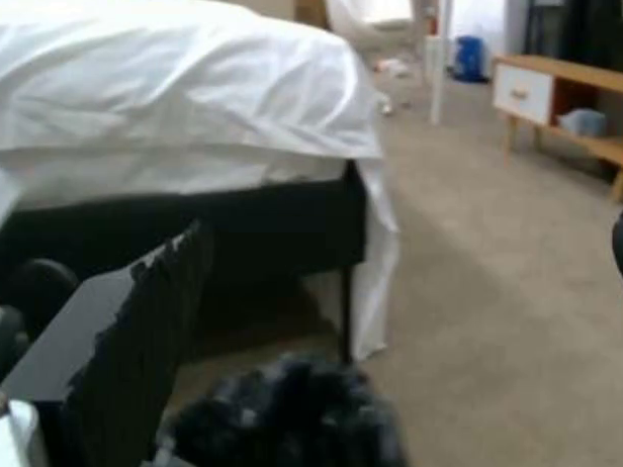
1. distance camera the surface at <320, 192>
999 millimeters
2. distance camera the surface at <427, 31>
4717 millimeters
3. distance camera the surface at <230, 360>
1145 millimeters
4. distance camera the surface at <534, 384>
1040 millimeters
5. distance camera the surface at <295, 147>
934 millimeters
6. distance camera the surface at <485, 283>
1412 millimeters
